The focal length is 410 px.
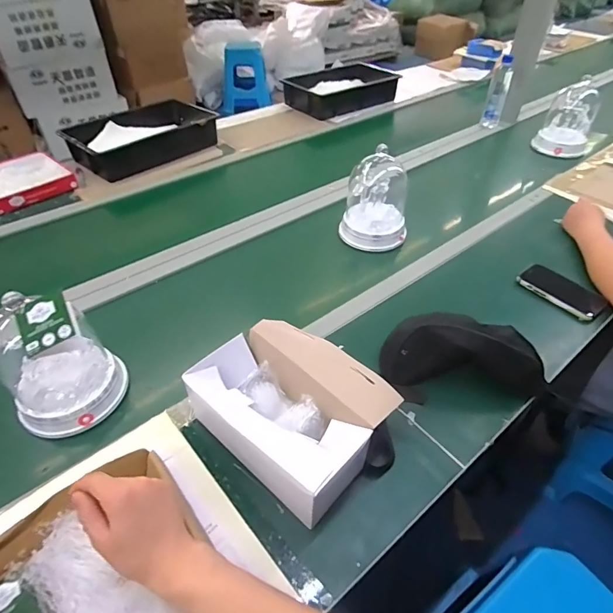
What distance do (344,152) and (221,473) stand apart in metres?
1.25

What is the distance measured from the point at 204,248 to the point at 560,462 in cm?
121.1

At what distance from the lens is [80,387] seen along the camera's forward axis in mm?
611

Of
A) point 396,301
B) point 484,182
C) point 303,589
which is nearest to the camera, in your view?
point 303,589

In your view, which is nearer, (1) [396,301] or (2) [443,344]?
(2) [443,344]

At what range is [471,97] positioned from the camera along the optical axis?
5.918 feet

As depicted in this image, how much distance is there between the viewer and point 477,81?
5.790ft

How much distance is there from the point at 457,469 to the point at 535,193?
834mm

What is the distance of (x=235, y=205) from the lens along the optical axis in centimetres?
143.3

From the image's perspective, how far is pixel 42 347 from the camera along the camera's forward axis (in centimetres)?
48.8

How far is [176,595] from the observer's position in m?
0.38

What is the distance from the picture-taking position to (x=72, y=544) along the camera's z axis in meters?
0.45

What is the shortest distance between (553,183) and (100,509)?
51.86 inches

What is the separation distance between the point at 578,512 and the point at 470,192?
1.10 m

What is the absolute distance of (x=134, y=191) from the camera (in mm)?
1179

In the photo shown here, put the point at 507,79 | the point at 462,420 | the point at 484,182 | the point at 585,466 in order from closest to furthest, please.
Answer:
the point at 462,420, the point at 585,466, the point at 507,79, the point at 484,182

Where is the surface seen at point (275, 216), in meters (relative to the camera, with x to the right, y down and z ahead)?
(-0.078, -0.230, 1.038)

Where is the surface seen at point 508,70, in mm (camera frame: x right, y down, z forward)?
(642, -750, 1294)

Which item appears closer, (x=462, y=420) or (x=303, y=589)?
(x=303, y=589)

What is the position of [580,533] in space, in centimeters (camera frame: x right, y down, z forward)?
(81.6, 67.5, 121.3)

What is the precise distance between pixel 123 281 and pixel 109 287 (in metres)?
0.03

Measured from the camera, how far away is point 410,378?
64.6 cm

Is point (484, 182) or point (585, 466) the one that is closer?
point (585, 466)
